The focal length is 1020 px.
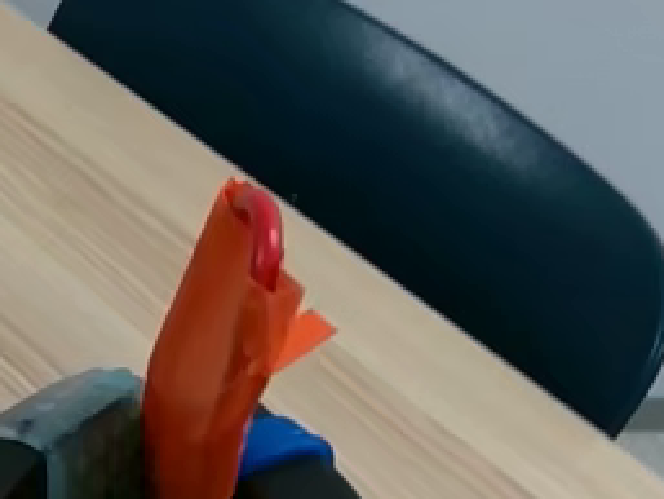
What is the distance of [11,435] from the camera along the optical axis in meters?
0.099

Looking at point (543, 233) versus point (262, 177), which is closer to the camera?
point (543, 233)

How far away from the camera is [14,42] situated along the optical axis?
633mm

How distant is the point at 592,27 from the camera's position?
118.0 cm

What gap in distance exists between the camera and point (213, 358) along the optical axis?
101mm

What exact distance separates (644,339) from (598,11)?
0.709 m

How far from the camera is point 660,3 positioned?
3.897 ft

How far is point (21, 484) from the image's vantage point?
9.2cm

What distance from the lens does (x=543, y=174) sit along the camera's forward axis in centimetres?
59.3

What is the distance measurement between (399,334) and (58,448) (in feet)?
1.445

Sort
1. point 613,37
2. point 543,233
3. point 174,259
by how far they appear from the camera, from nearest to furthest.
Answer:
point 174,259, point 543,233, point 613,37

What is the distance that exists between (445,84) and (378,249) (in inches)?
4.16

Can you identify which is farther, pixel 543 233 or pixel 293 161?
pixel 293 161

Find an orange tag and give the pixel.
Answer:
(226,329)

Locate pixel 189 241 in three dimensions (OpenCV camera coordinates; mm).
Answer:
(-76, -3, 537)

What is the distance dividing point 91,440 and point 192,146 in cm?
51.4

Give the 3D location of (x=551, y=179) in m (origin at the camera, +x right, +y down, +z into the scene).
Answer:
(0.123, -0.037, 0.591)

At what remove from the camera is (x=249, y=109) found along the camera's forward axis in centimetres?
64.1
